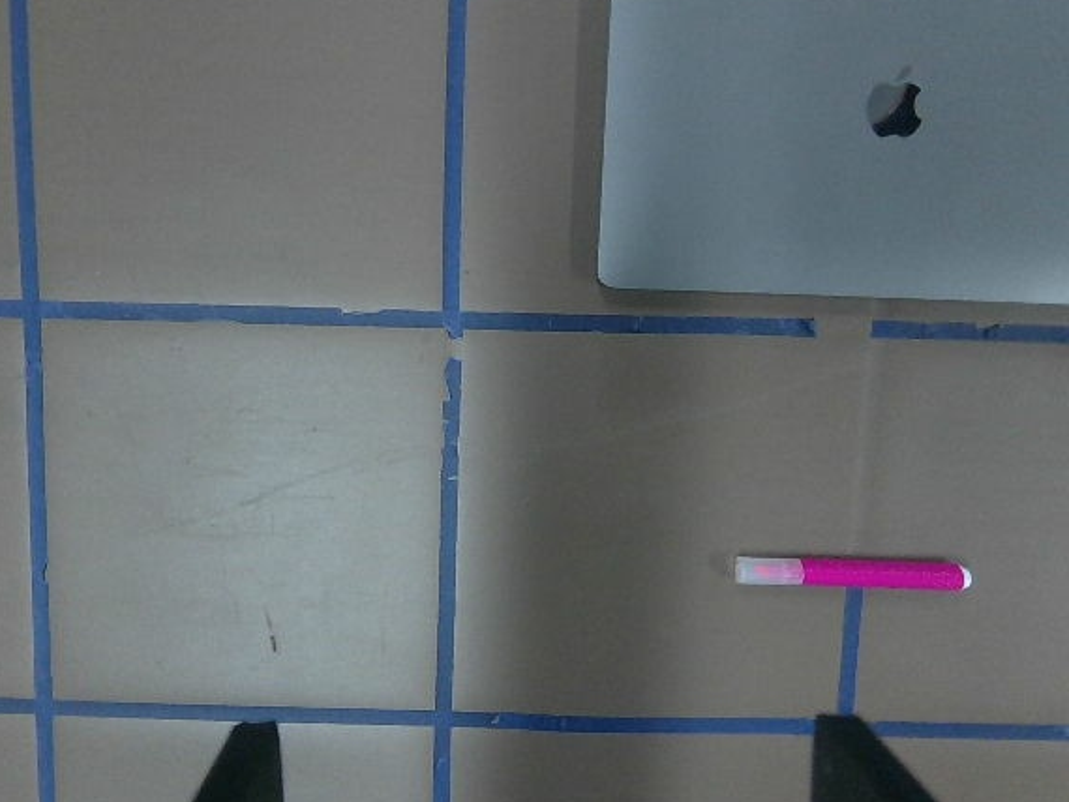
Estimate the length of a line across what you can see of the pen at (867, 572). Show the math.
Physical span ~ 13.3 cm
Opposite edges: (735, 569), (970, 576)
Apparent span = sqrt((970 - 735)**2 + (576 - 569)**2) = 235 px
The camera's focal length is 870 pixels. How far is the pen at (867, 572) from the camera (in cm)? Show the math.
Depth = focal length * physical span / apparent span = 870 * 13.3 / 235 = 49.2 cm
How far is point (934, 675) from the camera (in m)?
0.523
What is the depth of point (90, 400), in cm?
50.5
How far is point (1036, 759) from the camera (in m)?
0.529
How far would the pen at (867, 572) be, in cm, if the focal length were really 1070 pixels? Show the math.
Depth = focal length * physical span / apparent span = 1070 * 13.3 / 235 = 60.6 cm
